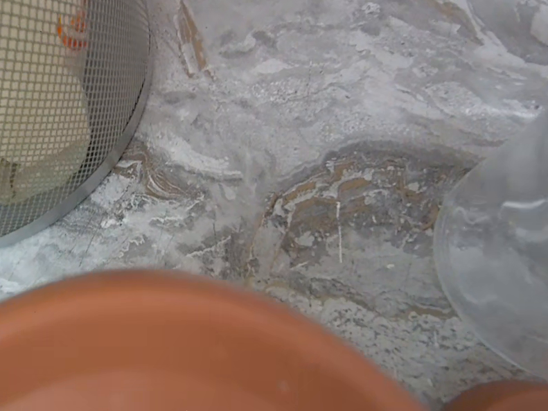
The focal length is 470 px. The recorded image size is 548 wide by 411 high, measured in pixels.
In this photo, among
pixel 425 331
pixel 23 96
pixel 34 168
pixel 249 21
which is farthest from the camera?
pixel 249 21

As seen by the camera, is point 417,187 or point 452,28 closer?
point 417,187

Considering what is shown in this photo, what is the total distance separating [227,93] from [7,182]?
0.410 ft

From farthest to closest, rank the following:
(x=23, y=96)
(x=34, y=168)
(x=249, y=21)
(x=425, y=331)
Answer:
1. (x=249, y=21)
2. (x=425, y=331)
3. (x=34, y=168)
4. (x=23, y=96)

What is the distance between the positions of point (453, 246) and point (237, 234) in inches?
3.54

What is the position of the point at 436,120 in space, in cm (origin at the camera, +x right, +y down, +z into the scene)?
(7.6, -4.1, 26.1)

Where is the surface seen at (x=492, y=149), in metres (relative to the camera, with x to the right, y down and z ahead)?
(0.098, -0.027, 0.258)

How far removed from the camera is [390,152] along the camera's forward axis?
25.3 cm

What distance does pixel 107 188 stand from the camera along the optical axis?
23.4 centimetres

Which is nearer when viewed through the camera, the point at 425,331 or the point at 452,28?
the point at 425,331

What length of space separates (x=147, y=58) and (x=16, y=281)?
0.129m

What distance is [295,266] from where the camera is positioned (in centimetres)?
23.2

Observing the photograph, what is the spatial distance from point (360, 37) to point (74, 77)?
16.4 centimetres

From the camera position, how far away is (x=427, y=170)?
0.829 ft

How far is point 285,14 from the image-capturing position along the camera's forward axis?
27.4 cm

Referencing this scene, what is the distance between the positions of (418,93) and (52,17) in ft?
0.619

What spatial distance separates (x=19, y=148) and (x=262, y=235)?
0.121 meters

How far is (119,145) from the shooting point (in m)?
0.235

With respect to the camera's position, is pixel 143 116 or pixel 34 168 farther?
pixel 143 116

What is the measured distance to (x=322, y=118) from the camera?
0.840ft

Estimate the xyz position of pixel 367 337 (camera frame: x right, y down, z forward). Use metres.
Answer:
(0.036, 0.052, 0.227)

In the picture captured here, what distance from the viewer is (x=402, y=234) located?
24.2 cm

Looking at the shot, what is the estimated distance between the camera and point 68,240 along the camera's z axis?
0.224 meters
